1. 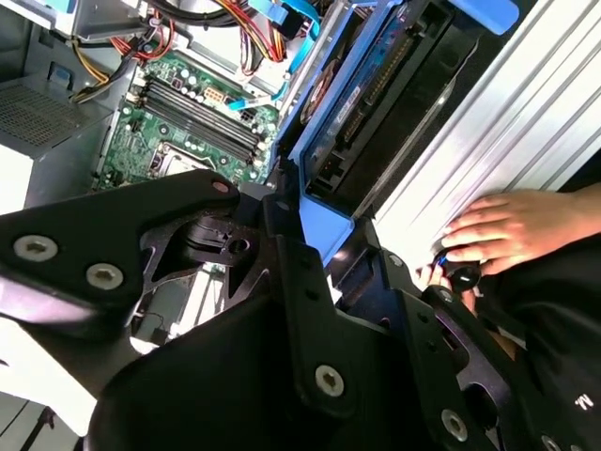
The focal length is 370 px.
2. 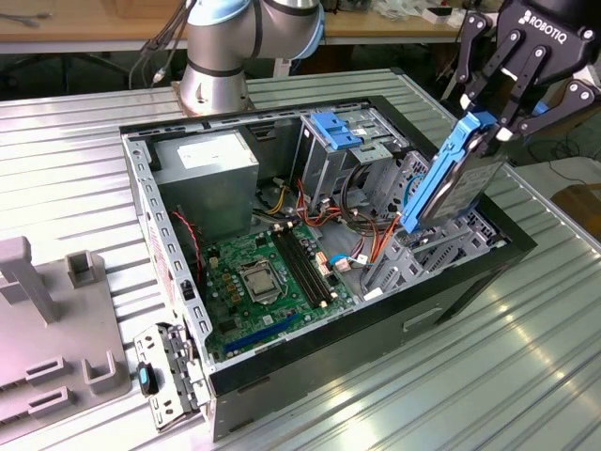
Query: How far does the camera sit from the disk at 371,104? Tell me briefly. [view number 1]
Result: The depth is 12.9 cm.
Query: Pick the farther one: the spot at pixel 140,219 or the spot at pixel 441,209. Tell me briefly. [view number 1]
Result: The spot at pixel 441,209 is deeper.
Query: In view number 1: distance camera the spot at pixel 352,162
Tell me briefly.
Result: It's about 13.8 cm away.
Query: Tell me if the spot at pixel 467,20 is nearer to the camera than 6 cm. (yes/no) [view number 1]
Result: no
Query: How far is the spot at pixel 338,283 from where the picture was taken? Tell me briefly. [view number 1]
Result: I'd say 13.6 cm.
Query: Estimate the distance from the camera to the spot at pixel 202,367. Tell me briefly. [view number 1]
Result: Close to 6.4 cm.
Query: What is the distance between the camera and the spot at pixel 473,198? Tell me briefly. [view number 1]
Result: 48.9 cm or so.
